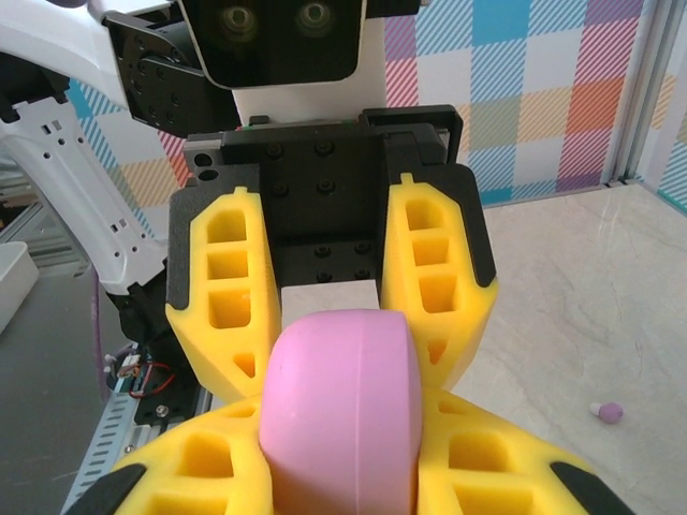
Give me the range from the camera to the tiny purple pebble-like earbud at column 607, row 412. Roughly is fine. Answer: 40 centimetres
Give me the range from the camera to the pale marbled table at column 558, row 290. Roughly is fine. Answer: 55 centimetres
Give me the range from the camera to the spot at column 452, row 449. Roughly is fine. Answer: 7 centimetres
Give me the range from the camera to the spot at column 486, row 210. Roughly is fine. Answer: 73 centimetres
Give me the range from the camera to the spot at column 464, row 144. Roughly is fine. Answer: 75 centimetres
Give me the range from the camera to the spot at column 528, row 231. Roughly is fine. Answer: 67 centimetres
